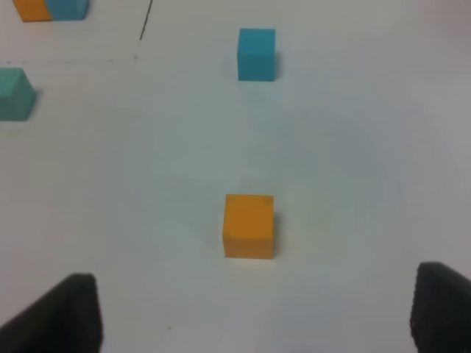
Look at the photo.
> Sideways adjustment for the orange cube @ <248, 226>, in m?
Estimate: 0.013 m to the right.
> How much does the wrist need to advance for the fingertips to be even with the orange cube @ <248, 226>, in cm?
About 21.4 cm along the axis.
